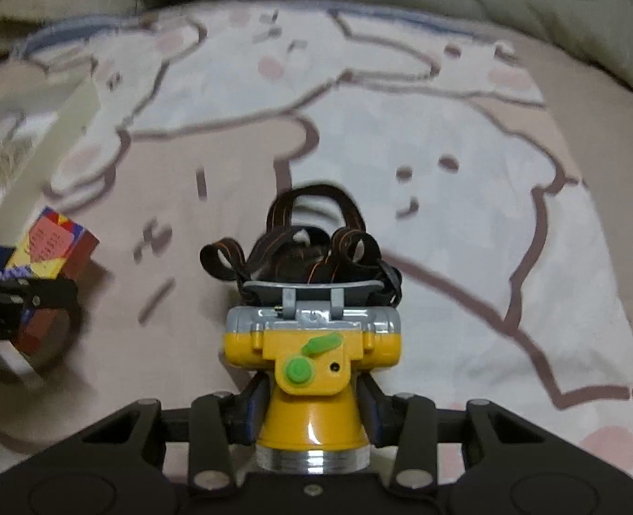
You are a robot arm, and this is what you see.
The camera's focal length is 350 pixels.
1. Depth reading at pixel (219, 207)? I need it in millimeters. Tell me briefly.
250 millimeters or so.
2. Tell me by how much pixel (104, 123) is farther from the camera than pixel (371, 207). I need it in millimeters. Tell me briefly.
65 millimeters.
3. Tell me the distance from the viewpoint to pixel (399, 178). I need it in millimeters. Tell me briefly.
It's 272 millimeters away.
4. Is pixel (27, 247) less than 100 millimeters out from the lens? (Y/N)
N
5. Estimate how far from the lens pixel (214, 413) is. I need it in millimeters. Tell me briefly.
Its depth is about 81 millimeters.
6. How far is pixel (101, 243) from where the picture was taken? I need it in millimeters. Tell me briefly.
That's 235 millimeters.
